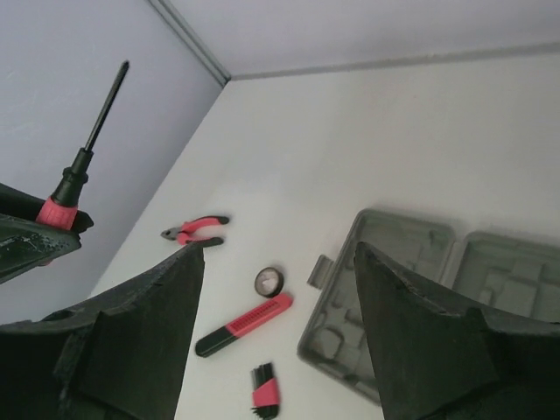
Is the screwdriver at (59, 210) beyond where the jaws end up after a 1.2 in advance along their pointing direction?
Yes
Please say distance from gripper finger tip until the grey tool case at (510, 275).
11.6 in, roughly.
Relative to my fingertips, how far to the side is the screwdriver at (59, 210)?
Approximately 5.9 in to the left.
